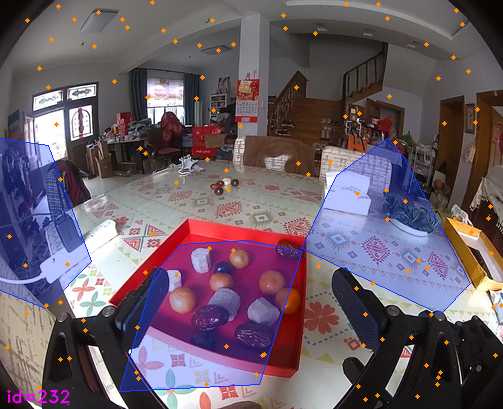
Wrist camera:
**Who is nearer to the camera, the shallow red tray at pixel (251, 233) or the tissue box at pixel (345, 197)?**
the shallow red tray

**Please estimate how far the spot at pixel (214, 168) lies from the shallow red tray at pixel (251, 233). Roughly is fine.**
about 59 cm

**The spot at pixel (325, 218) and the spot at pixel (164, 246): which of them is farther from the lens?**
the spot at pixel (325, 218)

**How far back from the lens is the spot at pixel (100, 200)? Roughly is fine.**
about 54 cm

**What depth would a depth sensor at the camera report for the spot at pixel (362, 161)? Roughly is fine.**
about 89 cm

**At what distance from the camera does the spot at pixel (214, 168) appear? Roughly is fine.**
about 87 cm

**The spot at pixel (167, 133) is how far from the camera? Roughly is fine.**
about 322 cm

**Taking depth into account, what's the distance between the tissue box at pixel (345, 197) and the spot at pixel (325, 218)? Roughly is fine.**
about 9 cm

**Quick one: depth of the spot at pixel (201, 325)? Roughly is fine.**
about 18 cm

